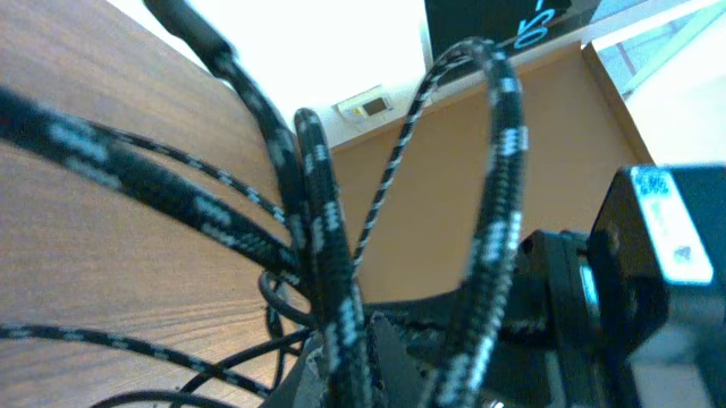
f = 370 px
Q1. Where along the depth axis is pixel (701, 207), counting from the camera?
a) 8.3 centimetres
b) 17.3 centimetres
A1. a) 8.3 centimetres

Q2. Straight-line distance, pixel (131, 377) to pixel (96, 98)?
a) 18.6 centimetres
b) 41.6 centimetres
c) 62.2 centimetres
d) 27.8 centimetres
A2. d) 27.8 centimetres

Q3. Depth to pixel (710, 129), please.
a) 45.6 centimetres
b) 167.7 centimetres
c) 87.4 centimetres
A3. b) 167.7 centimetres

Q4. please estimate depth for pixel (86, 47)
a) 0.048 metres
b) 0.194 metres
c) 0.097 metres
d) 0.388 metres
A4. d) 0.388 metres

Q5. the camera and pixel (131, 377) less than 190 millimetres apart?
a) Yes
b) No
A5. b) No

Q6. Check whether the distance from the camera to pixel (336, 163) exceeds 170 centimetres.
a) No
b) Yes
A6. a) No

